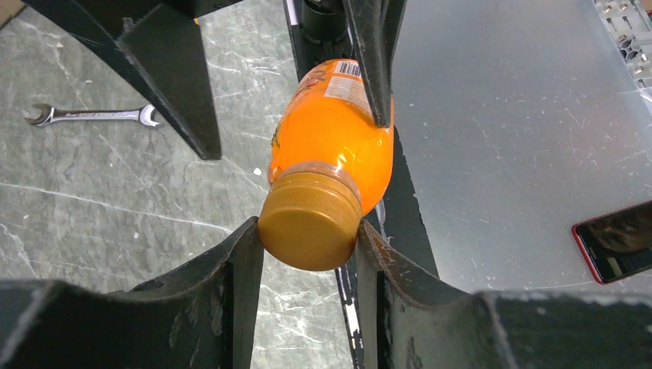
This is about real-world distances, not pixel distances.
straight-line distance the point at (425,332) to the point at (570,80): 23.5 inches.
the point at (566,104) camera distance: 19.0 inches.
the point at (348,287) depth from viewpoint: 15.2 inches.
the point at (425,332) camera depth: 2.0 inches.
